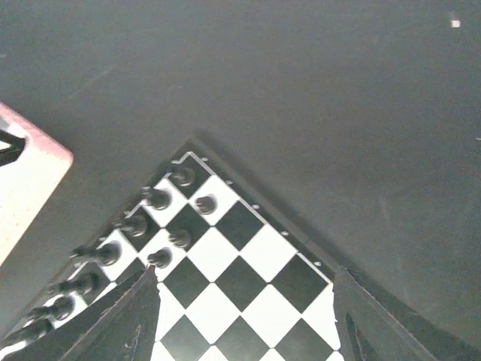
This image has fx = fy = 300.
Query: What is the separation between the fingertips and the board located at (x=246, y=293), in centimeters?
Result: About 14.0 centimeters
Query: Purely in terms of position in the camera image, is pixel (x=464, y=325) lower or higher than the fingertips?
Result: Lower
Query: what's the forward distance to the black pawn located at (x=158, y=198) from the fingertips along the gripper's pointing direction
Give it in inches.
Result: About 5.6 inches
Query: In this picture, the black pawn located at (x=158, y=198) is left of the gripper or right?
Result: Left
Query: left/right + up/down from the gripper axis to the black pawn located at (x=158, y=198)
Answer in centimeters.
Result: Left 7.2 centimeters, down 4.9 centimeters
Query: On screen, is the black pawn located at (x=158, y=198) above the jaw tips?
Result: Yes
